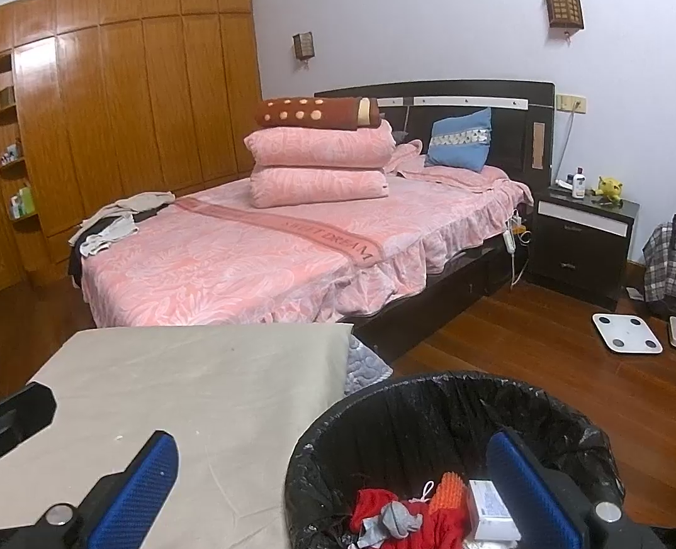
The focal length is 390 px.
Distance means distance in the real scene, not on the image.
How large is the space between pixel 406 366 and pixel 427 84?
1.84m

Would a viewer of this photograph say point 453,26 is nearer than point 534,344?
No

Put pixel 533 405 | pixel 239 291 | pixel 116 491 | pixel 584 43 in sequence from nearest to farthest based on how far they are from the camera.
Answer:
pixel 116 491 < pixel 533 405 < pixel 239 291 < pixel 584 43

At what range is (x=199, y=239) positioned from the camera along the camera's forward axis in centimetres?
134.0

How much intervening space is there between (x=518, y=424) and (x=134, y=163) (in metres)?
3.42

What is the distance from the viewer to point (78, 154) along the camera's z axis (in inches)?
100.90

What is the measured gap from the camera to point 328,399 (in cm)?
49.4

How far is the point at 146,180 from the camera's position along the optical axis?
3.06 m

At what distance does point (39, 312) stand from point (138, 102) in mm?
1912

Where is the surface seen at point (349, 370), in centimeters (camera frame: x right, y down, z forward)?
(2.1, 17.0, 66.9)

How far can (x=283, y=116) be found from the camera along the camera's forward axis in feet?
4.99

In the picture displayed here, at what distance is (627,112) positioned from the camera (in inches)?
55.67

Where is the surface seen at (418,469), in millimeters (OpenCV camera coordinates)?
(106, 250, 447)

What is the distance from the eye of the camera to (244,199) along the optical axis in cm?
188.6

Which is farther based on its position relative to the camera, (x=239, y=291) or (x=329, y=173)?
(x=329, y=173)

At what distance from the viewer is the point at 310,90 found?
309.7 cm

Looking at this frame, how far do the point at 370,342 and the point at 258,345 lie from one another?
2.107ft
